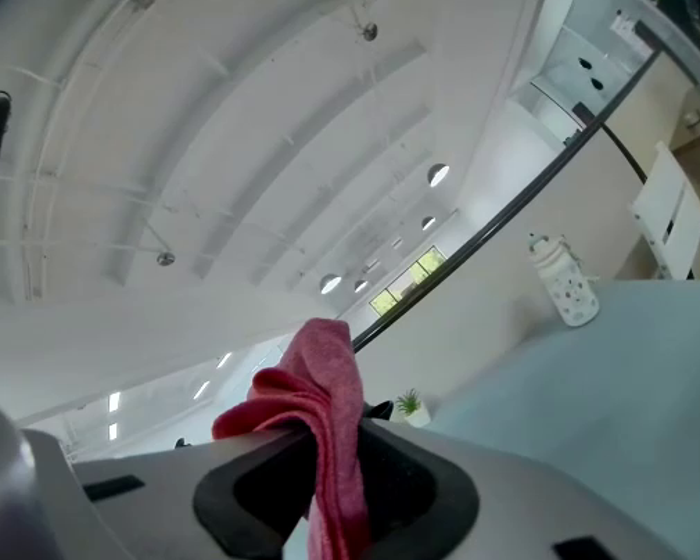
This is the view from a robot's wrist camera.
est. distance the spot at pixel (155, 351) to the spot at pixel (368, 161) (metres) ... 4.70
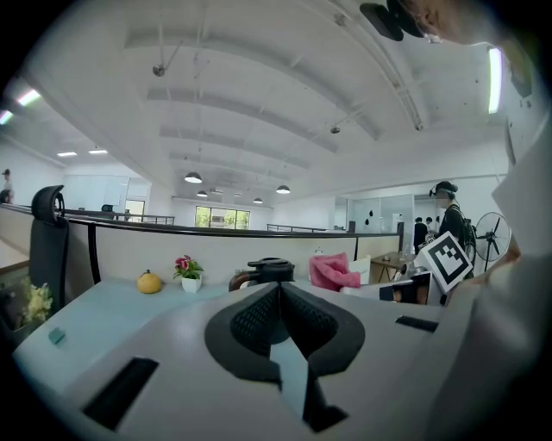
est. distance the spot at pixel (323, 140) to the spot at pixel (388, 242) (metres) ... 3.36
